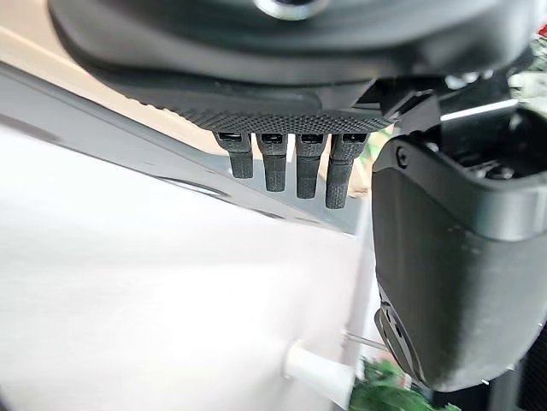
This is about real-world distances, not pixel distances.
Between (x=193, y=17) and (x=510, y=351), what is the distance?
3.89 inches

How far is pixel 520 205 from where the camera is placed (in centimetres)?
4.4

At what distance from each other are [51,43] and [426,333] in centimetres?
24.2

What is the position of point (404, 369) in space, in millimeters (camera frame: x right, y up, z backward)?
(43, -56, -94)

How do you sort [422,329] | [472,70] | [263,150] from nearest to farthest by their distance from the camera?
[472,70]
[422,329]
[263,150]

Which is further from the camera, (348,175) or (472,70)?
(348,175)

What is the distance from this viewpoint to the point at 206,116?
7.7cm

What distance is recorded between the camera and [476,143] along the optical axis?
0.05 m

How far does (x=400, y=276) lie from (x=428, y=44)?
5.8 cm

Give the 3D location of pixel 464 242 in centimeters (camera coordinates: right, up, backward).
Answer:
(3.5, -0.6, -5.1)

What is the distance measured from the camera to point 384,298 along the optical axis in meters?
0.10

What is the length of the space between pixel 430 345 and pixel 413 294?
1.5cm

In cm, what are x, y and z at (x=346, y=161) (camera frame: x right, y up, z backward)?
(3.2, 2.8, -13.9)

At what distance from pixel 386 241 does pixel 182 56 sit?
2.79 inches

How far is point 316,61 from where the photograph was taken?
46mm

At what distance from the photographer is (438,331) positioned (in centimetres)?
6.7

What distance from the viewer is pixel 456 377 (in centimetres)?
6.9

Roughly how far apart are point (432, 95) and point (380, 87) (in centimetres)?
1.2

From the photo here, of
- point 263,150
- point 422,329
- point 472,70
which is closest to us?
point 472,70

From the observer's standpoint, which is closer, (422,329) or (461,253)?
(461,253)

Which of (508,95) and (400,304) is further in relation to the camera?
(400,304)

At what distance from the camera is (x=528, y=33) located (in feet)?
0.14

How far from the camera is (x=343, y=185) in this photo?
16.5 cm
